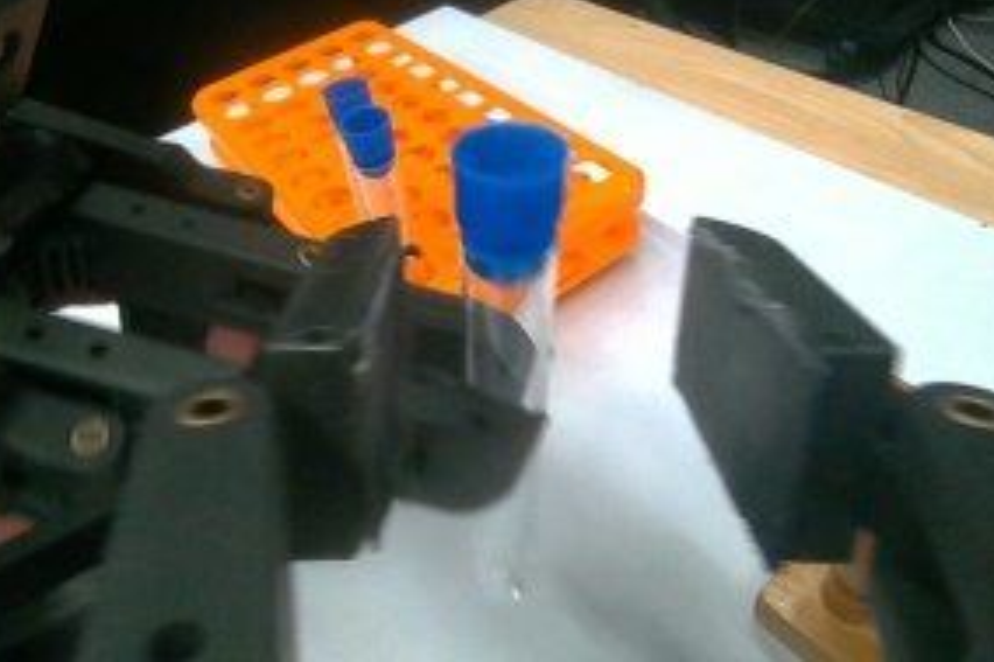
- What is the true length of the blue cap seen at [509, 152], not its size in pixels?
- Around 2.1 centimetres long.
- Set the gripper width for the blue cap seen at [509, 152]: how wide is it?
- Best guess: 1.4 centimetres.
